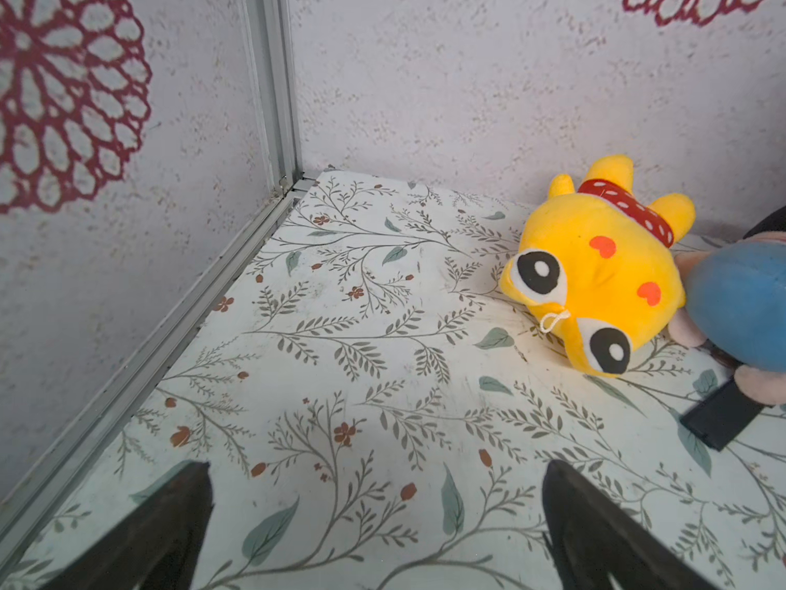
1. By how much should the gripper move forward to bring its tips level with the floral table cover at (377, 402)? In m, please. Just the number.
0.106
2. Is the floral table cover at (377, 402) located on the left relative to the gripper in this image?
Yes.
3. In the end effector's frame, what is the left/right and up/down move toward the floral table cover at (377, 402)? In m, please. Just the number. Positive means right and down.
[-0.010, 0.079]
